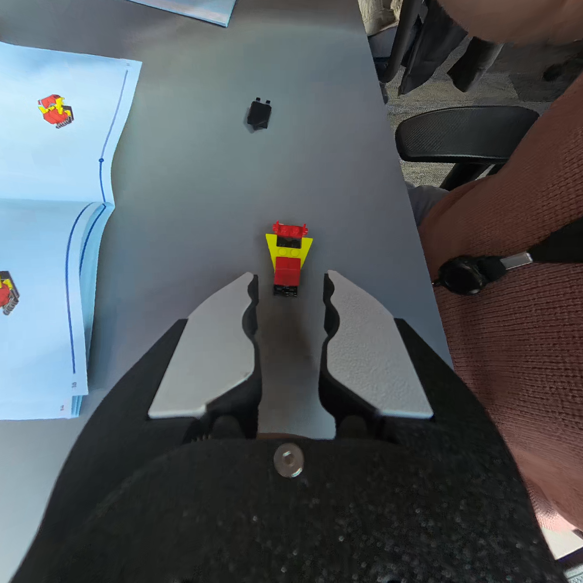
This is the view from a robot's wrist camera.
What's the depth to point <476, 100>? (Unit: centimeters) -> 124.2 centimeters
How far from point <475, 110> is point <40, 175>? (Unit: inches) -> 18.2 inches
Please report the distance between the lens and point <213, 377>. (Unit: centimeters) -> 7.0 centimeters
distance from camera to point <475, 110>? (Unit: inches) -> 12.5 inches
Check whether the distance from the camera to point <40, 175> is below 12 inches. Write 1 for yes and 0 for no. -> 1
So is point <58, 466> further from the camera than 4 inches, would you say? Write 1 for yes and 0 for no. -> 1
